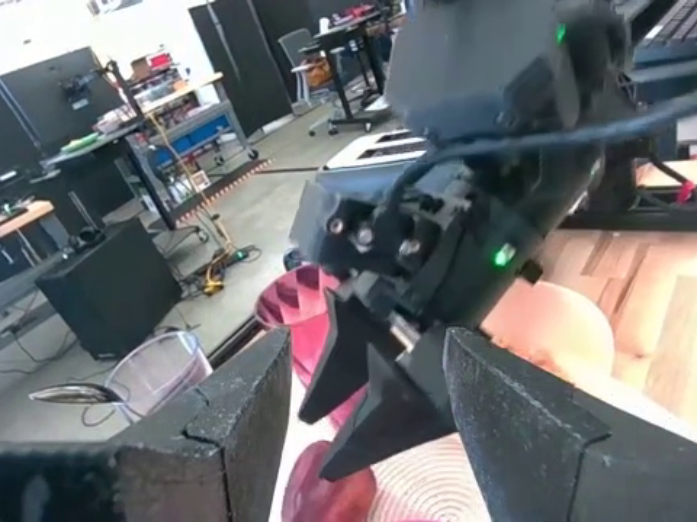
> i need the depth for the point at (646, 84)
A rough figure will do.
33in.
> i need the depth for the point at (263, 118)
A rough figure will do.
228in.
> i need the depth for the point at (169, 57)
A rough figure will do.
190in.
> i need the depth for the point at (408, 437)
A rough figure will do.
9in.
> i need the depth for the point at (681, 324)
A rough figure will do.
17in.
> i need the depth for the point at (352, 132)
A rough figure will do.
192in.
